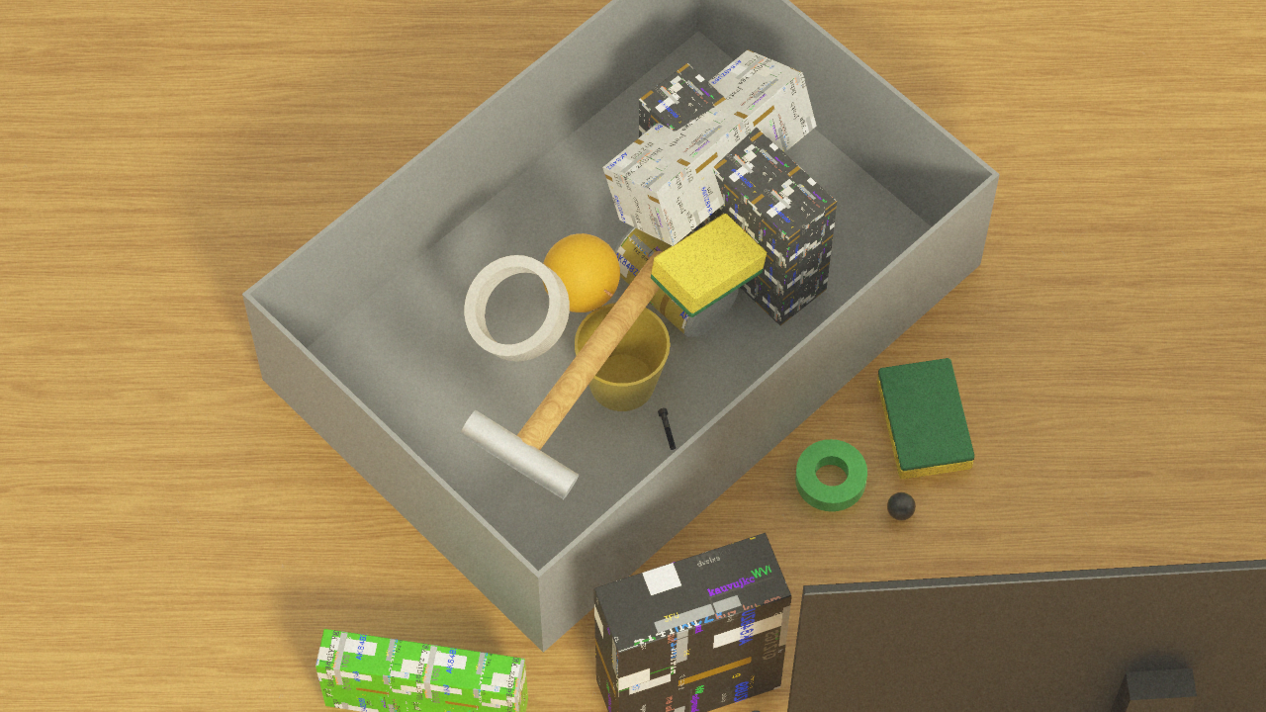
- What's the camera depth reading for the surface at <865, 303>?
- Approximately 2.72 meters.
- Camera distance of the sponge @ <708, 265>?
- Approximately 2.75 meters.
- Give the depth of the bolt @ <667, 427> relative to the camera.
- Approximately 2.80 meters.
